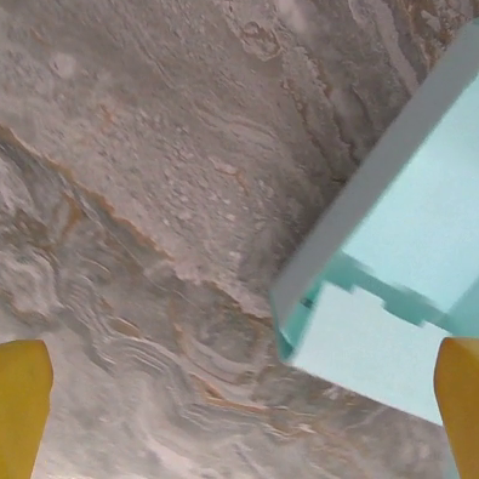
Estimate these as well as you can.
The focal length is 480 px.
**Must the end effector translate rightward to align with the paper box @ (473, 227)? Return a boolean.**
True

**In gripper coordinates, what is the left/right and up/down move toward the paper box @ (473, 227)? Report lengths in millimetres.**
Shift 115 mm right and 46 mm down.

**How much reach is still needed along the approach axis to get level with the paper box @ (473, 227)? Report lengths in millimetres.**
That'd be 135 mm.

